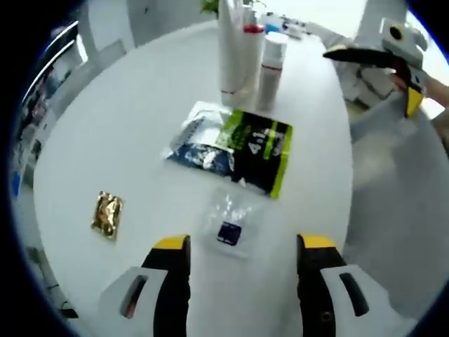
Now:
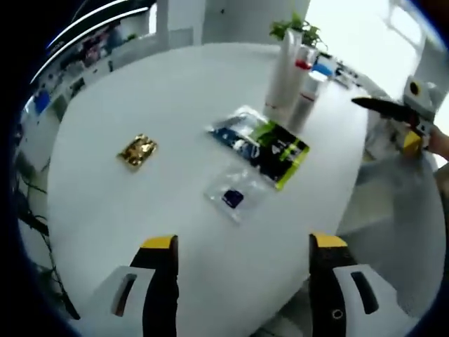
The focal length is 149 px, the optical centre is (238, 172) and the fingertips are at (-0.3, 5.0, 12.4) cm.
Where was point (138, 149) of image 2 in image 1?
[105, 211]
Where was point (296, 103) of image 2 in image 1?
[259, 78]
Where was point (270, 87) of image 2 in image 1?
[221, 69]
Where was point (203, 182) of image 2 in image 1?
[189, 227]
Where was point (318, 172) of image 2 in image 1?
[311, 155]
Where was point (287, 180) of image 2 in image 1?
[281, 181]
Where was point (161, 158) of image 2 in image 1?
[132, 215]
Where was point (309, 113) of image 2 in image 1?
[278, 84]
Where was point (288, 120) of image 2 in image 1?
[256, 101]
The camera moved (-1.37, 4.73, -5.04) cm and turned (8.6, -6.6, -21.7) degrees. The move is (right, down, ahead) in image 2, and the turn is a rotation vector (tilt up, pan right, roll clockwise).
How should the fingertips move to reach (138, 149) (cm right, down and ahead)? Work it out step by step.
Match in image 1: (105, 211)
Lens distortion: noticeable, but triangulation still works here
Without the rotation = (105, 211) rotated by (-8.6, 6.6, 21.7) degrees = (122, 184)
Parallax in y = 184 − 149 = 35 px
Pixels from centre = 184 − 172 = 12 px
Depth = (focal length × move down − pixels from centre × move ahead) ÷ parallax = (149 × 4.73 − 12 × (-5.04)) ÷ 35 = (704.77 − (-60.48)) ÷ 35 = 765.25 ÷ 35 = 21.9 cm
Right of the camera ≈ -17.7 cm
Down from the camera ≈ -4.2 cm
Offset = (right, down, depth) − fingertips = (-17.7, -4.2, 21.9) − (-0.3, 5.0, 12.4) = (-17.4, -9.2, 9.5) cm
Between the fingers? no
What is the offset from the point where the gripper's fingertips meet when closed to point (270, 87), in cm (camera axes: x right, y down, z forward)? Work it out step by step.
Match in image 1: (221, 69)
Lens distortion: noticeable, but triangulation still works here
Without the rotation = (221, 69) rotated by (-8.6, 6.6, 21.7) degrees = (271, 102)
Parallax in y = 102 − 87 = 15 px
Pixels from centre = 102 − 172 = -70 px
Depth = (focal length × move down − pixels from centre × move ahead) ÷ parallax = (149 × 4.73 − (-70) × (-5.04)) ÷ 15 = (704.77 − 352.8) ÷ 15 = 351.97 ÷ 15 = 23.5 cm
Right of the camera ≈ 5.8 cm
Down from the camera ≈ -15.5 cm
Offset = (right, down, depth) − fingertips = (5.8, -15.5, 23.5) − (-0.3, 5.0, 12.4) = (6.1, -20.5, 11.1) cm
Between the fingers? no
